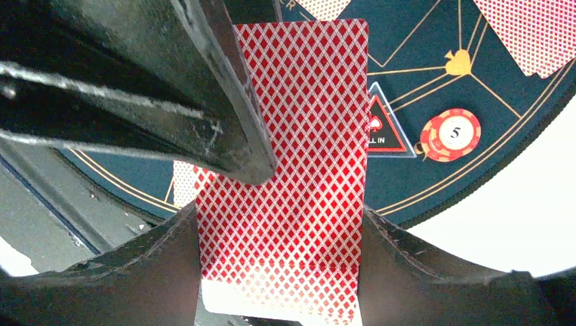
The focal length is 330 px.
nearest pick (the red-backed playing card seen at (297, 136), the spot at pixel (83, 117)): spot at pixel (83, 117)
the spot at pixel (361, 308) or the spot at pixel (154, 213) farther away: spot at pixel (154, 213)
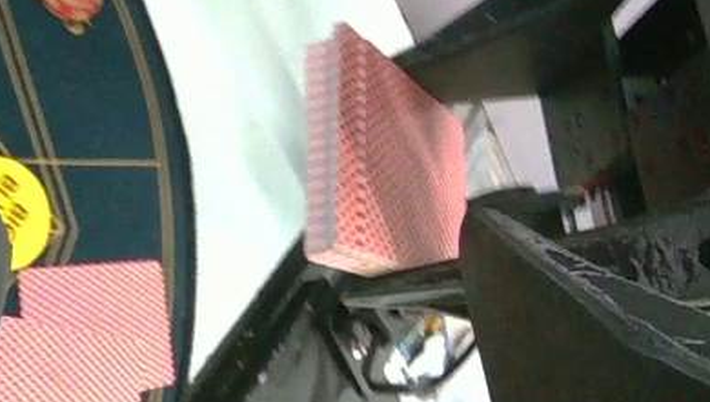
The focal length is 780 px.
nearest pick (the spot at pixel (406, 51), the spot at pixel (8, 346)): spot at pixel (406, 51)
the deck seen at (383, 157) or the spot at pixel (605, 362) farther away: deck seen at (383, 157)
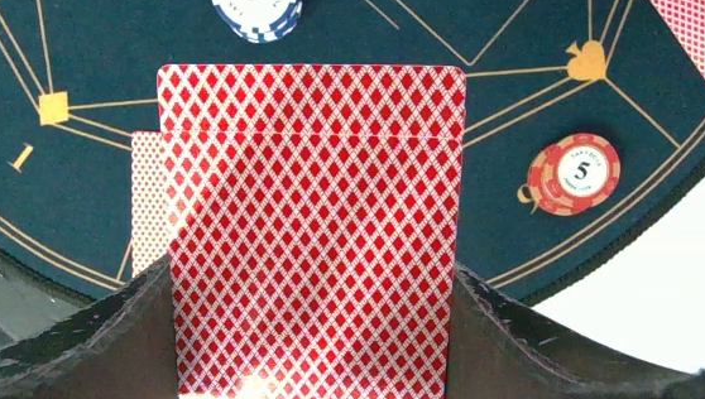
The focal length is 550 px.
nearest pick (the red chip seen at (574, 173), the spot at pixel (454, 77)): spot at pixel (454, 77)
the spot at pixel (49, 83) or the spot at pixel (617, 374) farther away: spot at pixel (49, 83)
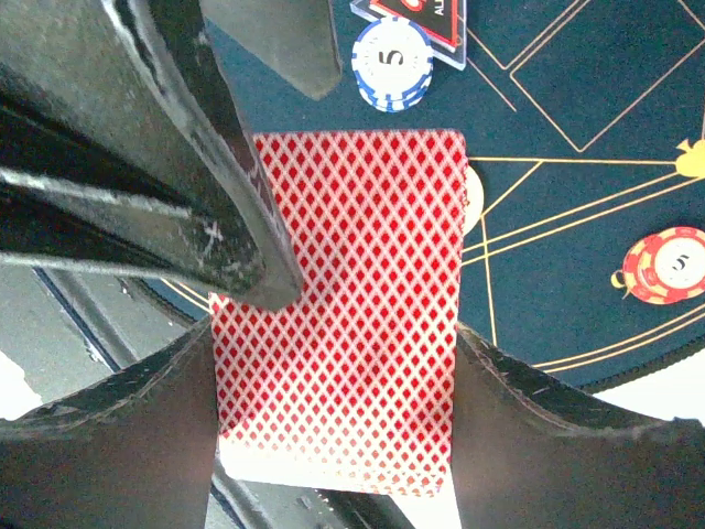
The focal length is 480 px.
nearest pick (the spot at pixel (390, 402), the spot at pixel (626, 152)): spot at pixel (390, 402)
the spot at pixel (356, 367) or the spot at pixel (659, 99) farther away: spot at pixel (659, 99)
